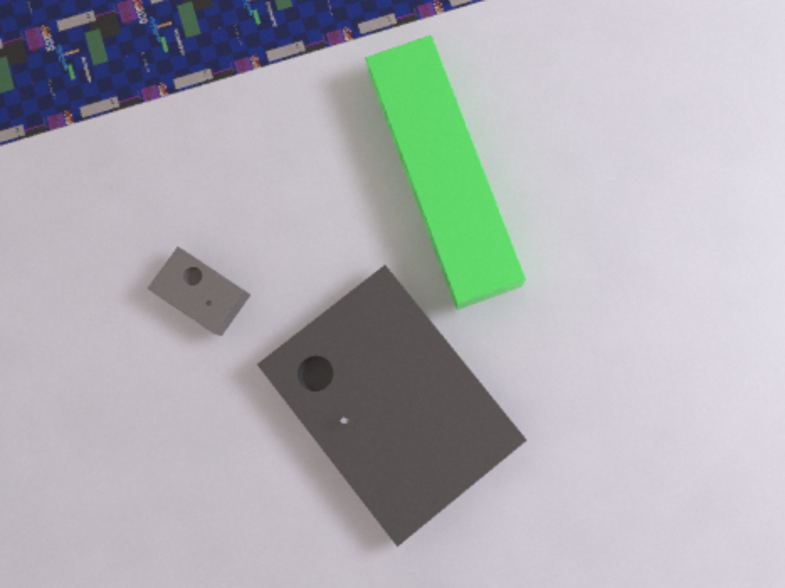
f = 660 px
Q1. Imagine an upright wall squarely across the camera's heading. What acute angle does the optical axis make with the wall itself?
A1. 11°

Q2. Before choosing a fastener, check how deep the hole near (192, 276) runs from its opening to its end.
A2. 1 cm

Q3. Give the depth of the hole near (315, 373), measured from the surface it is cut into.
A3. 2 cm

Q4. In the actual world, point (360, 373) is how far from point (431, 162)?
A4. 18 cm

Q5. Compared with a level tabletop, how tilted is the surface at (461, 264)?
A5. 0°

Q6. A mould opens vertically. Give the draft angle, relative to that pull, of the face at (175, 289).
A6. 89°

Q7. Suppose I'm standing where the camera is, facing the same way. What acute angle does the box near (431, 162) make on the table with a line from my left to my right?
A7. 71°

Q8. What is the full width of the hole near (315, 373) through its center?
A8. 3 cm

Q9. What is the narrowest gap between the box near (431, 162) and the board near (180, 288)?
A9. 16 cm

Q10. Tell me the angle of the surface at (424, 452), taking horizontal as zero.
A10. 0°

